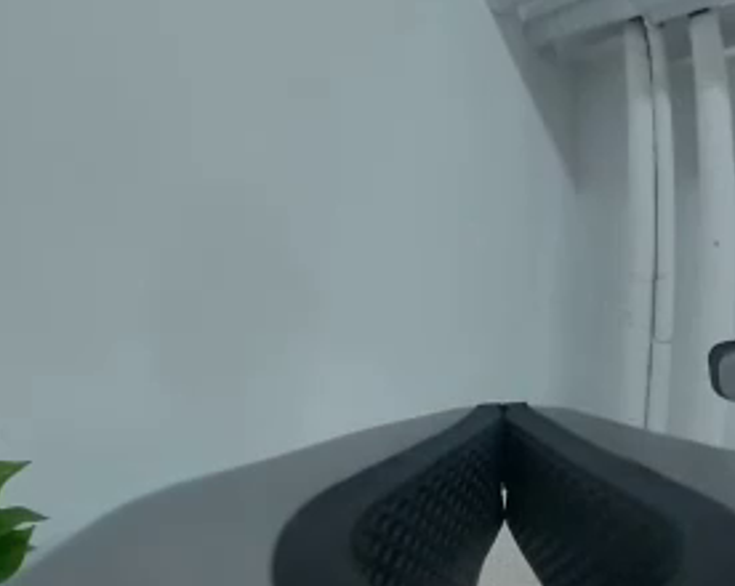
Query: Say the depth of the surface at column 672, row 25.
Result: approximately 72.0 centimetres
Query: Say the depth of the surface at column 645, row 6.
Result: approximately 69.3 centimetres
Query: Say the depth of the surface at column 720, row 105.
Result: approximately 63.3 centimetres
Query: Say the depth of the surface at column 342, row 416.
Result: approximately 76.6 centimetres
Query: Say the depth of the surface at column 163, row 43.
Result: approximately 54.0 centimetres
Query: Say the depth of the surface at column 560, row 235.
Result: approximately 114.0 centimetres
